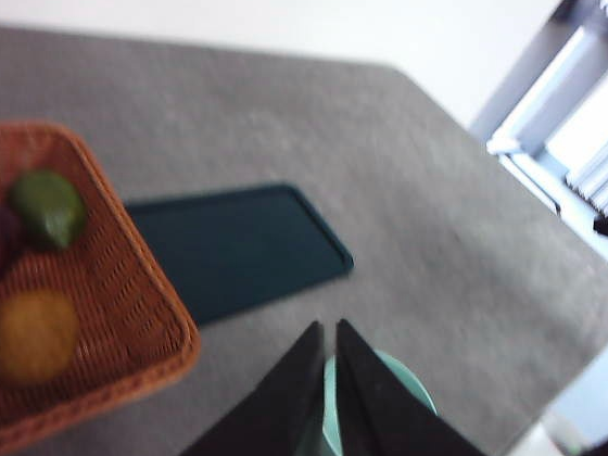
If the robot picked up the pale teal bowl at [330, 450], it would carry it to the wicker basket at [140, 338] by moving it to the left in the frame.
Toward the wicker basket at [140, 338], the pale teal bowl at [330, 450] must move in the image in this vertical direction: up.
